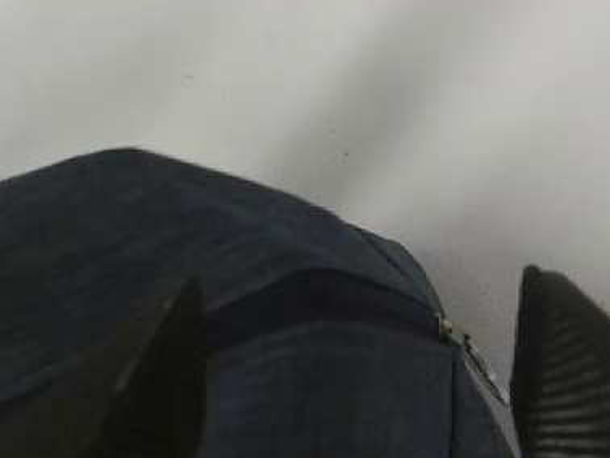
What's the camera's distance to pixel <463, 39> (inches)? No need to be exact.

14in

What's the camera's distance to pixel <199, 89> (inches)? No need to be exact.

17in

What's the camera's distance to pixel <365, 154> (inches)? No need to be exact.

14in

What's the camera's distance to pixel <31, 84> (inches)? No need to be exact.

19in

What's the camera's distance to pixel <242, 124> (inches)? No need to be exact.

16in

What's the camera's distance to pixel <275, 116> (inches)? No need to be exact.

16in

